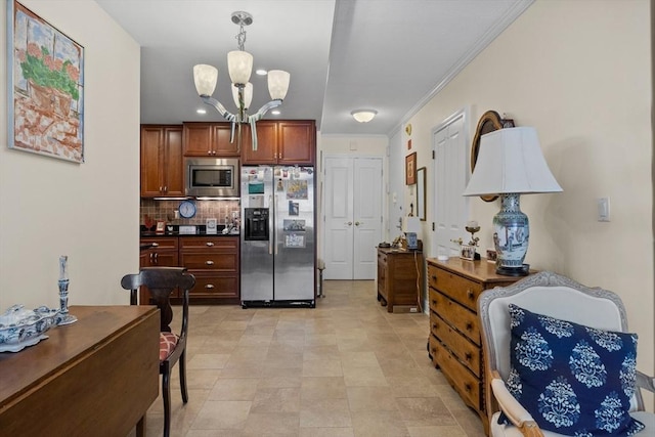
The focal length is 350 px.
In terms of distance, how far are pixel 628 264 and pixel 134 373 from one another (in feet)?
7.36

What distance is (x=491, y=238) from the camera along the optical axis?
278cm

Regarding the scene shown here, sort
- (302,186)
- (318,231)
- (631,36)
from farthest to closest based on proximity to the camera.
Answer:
(318,231) → (302,186) → (631,36)

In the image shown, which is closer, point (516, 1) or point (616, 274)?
point (616, 274)

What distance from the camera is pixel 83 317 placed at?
1.58m

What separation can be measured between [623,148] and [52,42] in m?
2.72

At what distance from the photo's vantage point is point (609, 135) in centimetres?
170

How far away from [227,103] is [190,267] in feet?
6.85

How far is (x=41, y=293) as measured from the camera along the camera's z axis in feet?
5.40

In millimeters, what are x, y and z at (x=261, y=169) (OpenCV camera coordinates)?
(-835, -621, 4469)

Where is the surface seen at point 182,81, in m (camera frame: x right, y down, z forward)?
(-1.34, -1.27, 3.26)

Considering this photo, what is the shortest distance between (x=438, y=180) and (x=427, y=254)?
0.95 m

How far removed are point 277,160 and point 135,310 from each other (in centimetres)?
307

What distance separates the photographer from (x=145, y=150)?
4840 mm

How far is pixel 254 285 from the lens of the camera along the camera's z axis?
4.45 m

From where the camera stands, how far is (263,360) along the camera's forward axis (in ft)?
9.33

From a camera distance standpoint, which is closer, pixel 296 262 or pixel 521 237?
pixel 521 237

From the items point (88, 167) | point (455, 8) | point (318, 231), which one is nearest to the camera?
point (88, 167)

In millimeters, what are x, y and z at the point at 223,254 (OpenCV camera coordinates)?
(-1335, 460, 4543)

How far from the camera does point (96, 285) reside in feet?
6.92

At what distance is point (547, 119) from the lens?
2.16 metres

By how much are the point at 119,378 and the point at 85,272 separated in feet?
2.93

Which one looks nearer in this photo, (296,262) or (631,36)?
(631,36)
